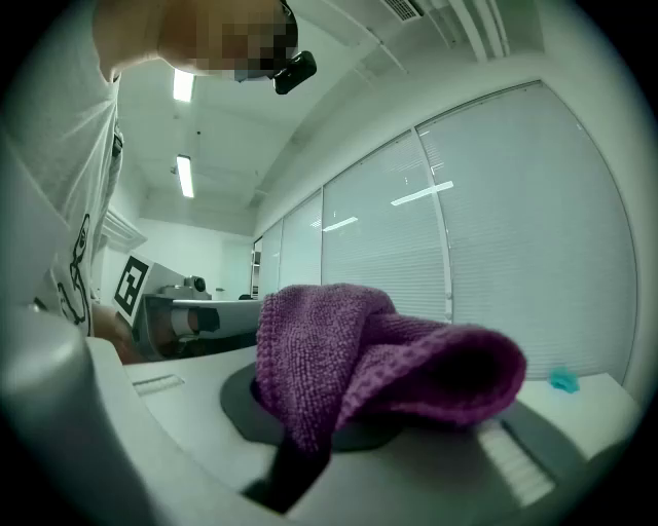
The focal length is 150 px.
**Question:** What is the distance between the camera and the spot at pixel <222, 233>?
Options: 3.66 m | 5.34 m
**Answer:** 3.66 m

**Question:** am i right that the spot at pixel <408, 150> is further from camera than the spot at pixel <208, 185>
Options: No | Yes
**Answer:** No

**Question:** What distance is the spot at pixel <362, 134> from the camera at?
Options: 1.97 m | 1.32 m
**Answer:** 1.32 m

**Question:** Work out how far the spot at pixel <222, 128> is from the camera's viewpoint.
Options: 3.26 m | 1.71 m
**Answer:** 1.71 m

